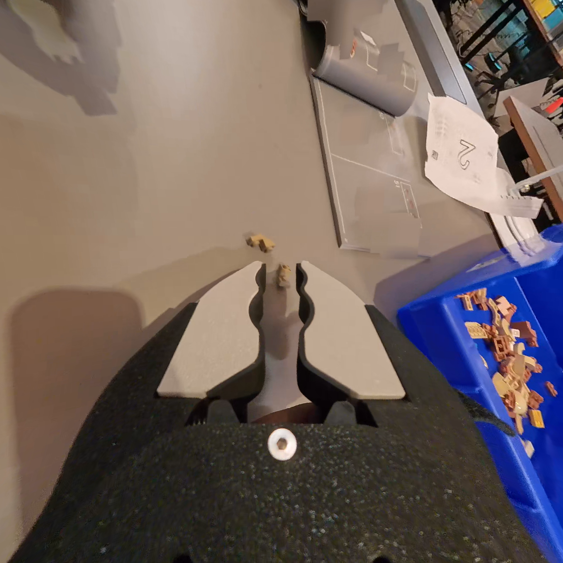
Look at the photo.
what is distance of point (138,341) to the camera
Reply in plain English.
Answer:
It's about 12.0 cm away.
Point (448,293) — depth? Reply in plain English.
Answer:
I'd say 15.6 cm.
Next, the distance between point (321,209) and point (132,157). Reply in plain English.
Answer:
It comes to 14.0 cm.
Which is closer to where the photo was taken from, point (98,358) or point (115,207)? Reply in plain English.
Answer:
point (98,358)
